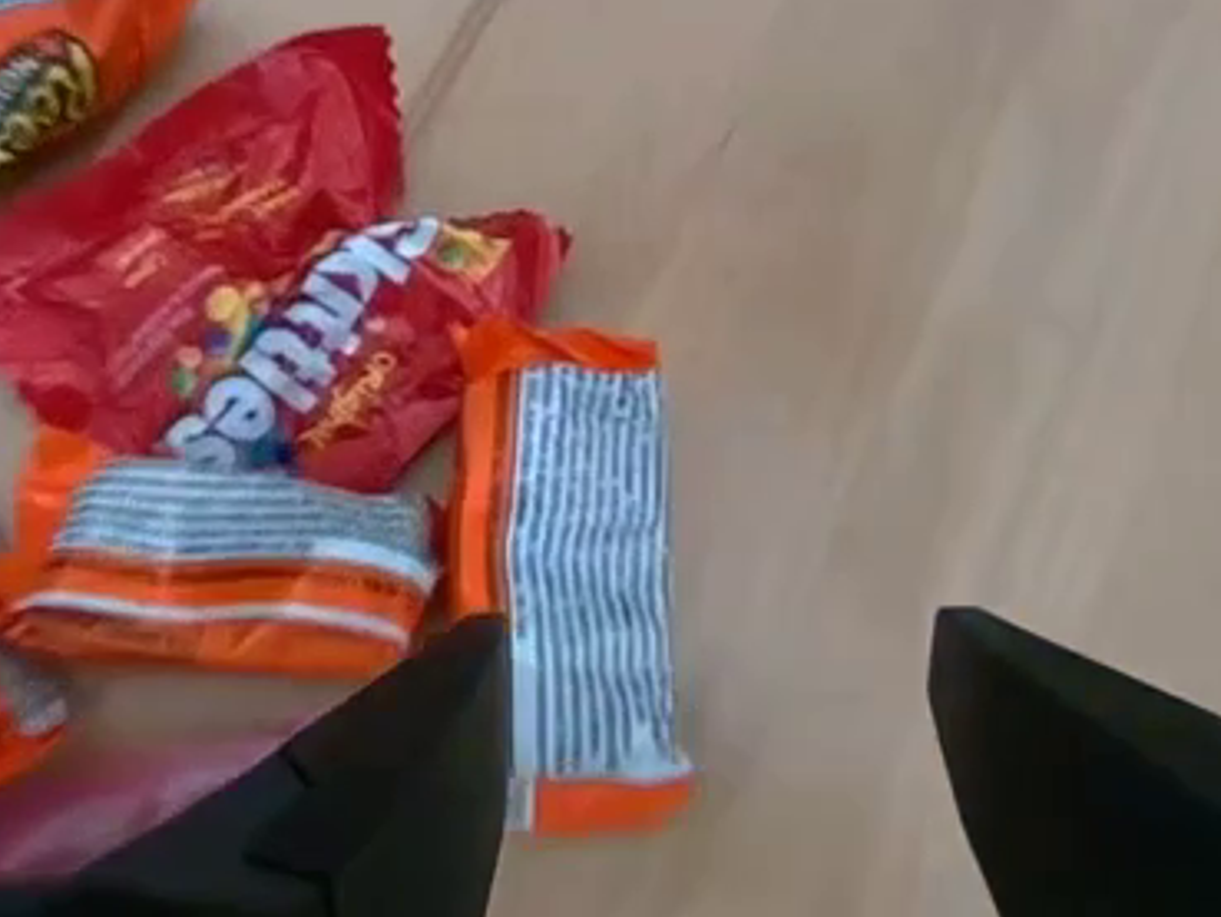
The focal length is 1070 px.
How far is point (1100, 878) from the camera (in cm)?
7.2
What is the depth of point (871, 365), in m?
0.190
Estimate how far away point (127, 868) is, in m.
0.057
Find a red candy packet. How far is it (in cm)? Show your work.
Location: (104, 283)
Edges: (15, 379), (371, 28)
Size in pixels = √((371 - 15)² + (379 - 28)²) = 500 px
Real size ≈ 8.1 cm
Depth = focal length × real size / size in pixels = 1070 × 8.1 / 500 = 17.3 cm
